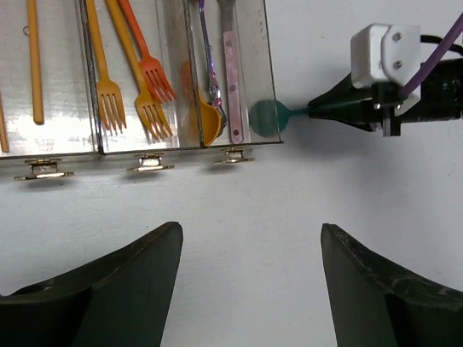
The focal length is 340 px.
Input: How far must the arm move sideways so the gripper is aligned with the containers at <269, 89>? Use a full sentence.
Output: The left/right displacement of the containers at <269, 89> relative to the tool tip is 0.4in right.
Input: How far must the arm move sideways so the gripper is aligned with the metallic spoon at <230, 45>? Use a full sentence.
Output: The left/right displacement of the metallic spoon at <230, 45> relative to the tool tip is 1.2in left.
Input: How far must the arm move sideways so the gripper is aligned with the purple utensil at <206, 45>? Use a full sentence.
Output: The left/right displacement of the purple utensil at <206, 45> relative to the tool tip is 2.1in left.
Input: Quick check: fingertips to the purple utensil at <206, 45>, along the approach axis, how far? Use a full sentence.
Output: Looking down the gripper's axis, the fingertips are behind the purple utensil at <206, 45> by 9.9in.
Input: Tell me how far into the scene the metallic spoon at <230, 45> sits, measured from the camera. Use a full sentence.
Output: The metallic spoon at <230, 45> sits 14.2in from the camera.
